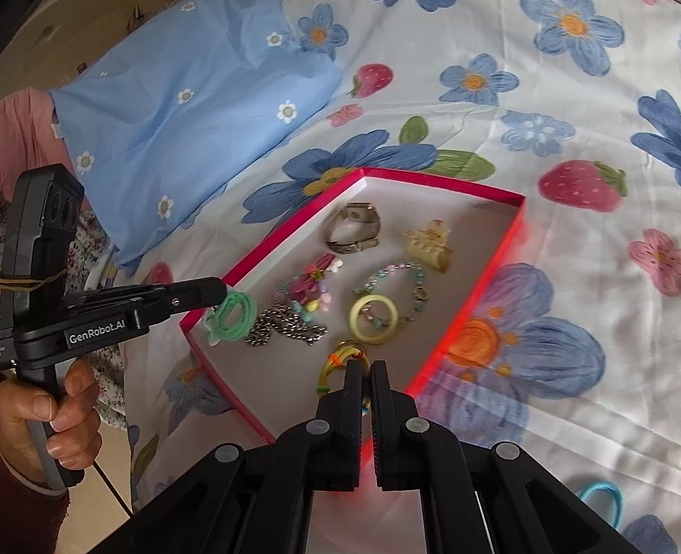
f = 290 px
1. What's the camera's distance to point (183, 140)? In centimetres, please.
50.6cm.
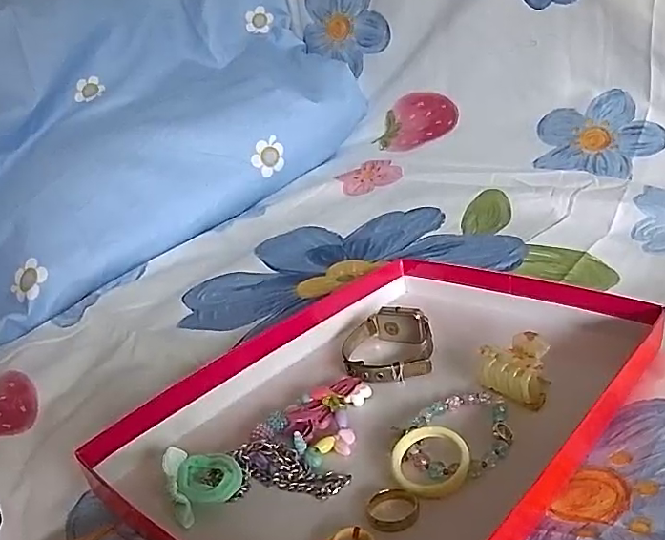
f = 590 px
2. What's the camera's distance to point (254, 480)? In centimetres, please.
27.6cm.
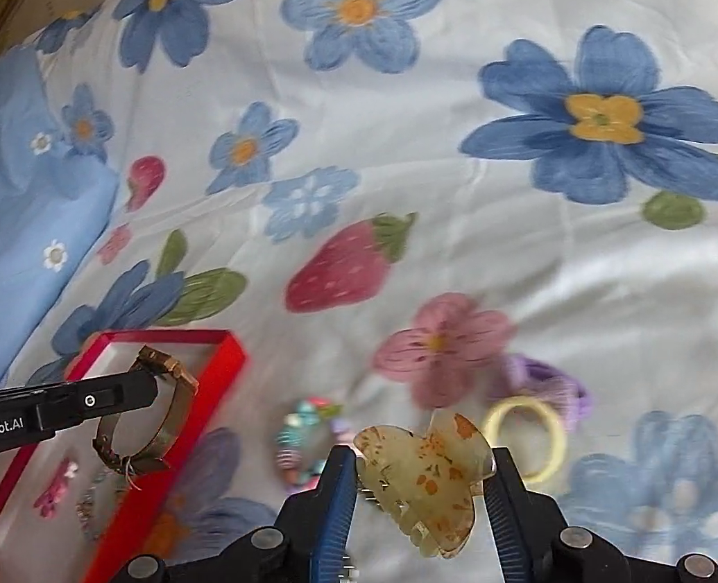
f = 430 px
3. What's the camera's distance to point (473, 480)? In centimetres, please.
10.5cm.
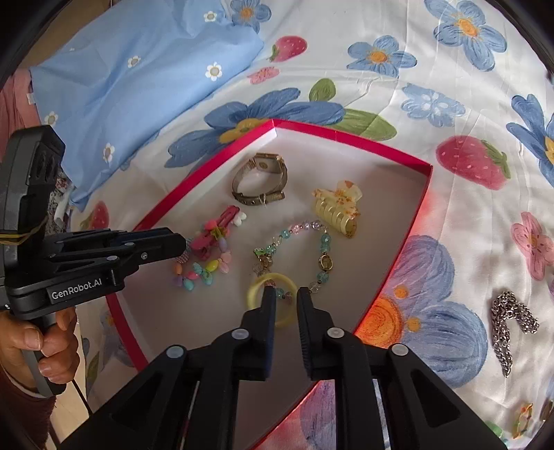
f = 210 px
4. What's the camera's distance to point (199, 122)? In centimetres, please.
35.3cm.
